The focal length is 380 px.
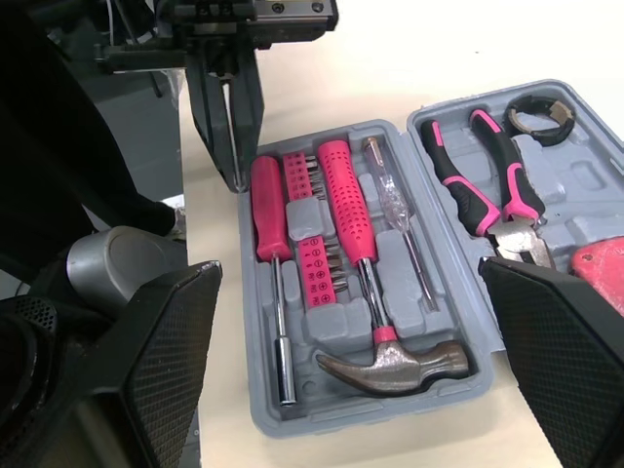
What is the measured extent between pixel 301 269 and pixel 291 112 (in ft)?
0.53

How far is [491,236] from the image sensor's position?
0.725ft

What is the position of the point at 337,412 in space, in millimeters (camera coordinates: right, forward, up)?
(11, 179, -84)

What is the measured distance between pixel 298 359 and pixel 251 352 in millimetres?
26

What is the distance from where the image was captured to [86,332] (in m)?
0.29

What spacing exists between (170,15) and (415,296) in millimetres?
180

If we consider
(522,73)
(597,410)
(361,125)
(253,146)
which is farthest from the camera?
(522,73)

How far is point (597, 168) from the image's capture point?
24.1 cm

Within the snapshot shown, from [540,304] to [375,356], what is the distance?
13.0 cm

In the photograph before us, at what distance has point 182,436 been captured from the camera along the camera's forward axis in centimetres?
7.4

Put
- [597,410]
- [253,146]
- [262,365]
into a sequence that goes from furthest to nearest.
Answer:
[262,365] > [253,146] > [597,410]

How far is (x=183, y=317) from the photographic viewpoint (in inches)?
2.95

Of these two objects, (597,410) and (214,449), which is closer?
(597,410)

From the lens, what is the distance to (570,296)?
69mm

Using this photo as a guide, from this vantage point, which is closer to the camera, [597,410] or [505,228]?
[597,410]

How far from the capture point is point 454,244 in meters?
0.22

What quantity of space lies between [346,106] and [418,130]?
71mm

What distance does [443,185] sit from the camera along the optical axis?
0.25 m

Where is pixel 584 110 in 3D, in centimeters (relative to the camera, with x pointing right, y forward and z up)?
(18.3, 26.0, 8.3)

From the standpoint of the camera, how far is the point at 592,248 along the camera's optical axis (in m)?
0.21

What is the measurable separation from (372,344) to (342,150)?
0.14 metres

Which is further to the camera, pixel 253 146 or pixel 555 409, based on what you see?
pixel 253 146

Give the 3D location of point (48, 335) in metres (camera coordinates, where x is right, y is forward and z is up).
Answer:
(-0.184, 0.262, -0.071)
